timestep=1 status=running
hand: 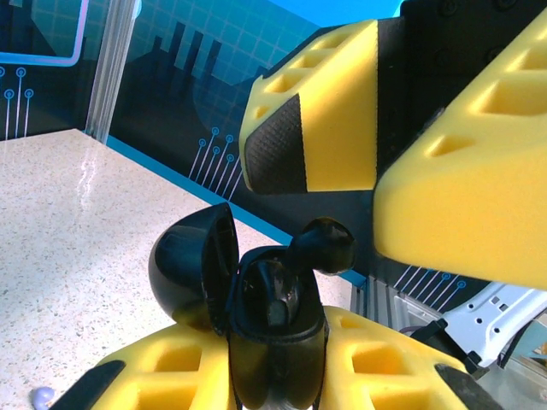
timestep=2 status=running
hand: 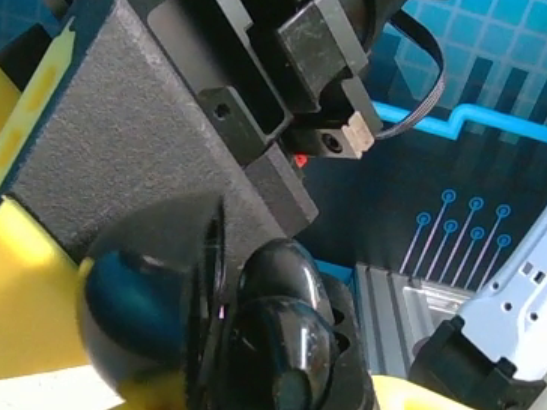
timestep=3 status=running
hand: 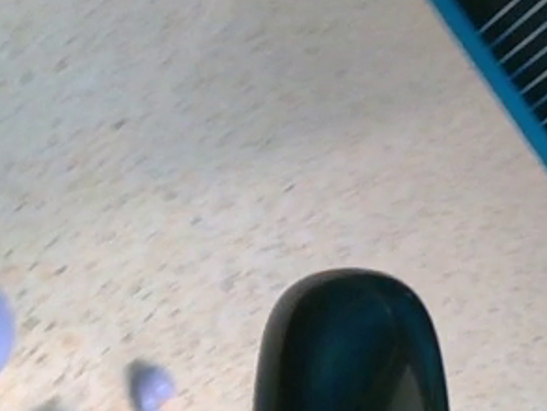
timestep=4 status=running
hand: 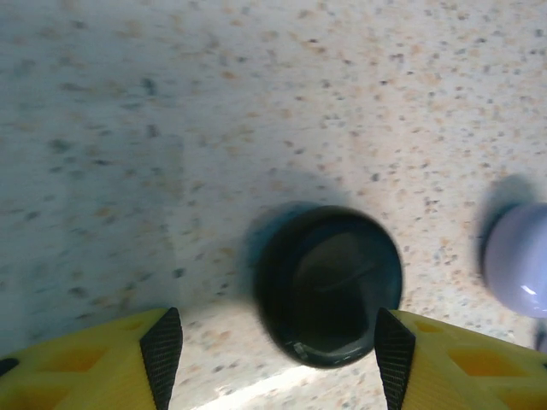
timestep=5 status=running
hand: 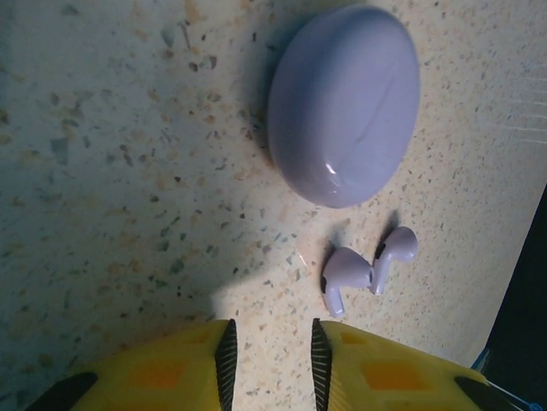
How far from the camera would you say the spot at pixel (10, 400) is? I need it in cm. 6.3 cm
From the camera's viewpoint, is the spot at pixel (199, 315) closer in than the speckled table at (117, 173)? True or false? False
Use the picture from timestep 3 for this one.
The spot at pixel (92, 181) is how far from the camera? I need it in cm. 34.5 cm
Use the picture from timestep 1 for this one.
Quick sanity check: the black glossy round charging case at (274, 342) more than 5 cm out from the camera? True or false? True
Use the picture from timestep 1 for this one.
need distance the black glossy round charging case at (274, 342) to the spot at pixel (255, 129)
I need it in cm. 5.0 cm
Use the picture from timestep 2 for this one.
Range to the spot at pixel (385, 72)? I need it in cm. 65.9 cm
